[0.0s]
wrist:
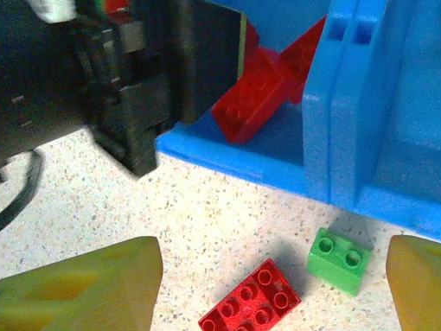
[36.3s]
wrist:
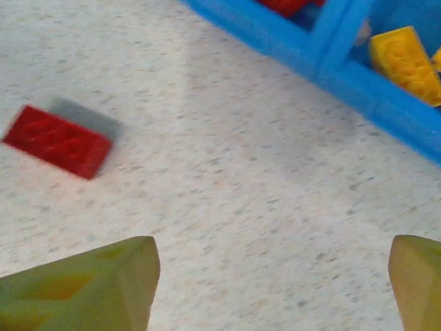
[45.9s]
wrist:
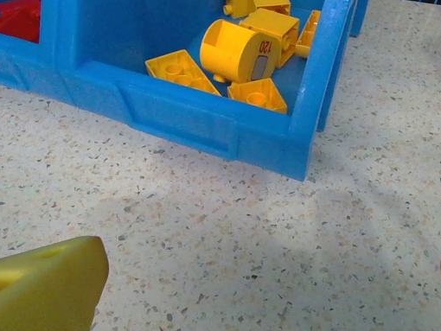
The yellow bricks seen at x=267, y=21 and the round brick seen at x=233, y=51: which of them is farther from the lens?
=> The yellow bricks
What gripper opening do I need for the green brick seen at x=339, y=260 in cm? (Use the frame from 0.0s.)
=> 3.2 centimetres
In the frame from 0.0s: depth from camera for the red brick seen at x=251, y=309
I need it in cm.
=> 20.8 centimetres
